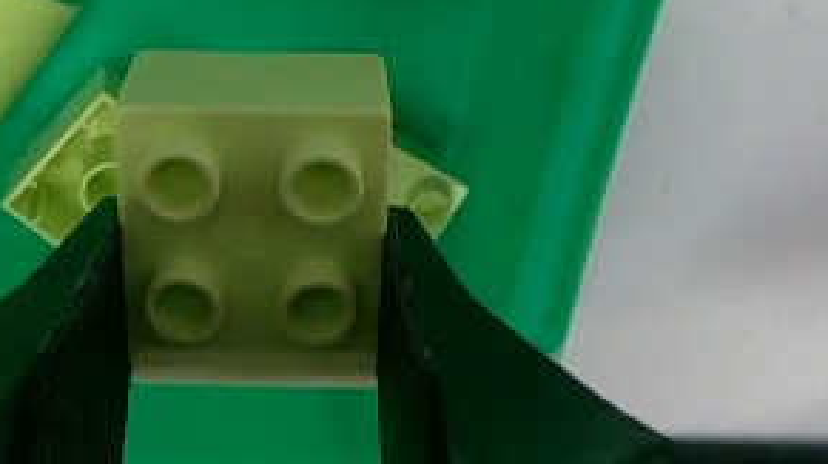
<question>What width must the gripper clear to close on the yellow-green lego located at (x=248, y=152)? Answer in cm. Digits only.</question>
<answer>3.1</answer>
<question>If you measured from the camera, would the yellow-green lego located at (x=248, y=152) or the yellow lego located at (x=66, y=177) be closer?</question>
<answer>yellow-green lego</answer>
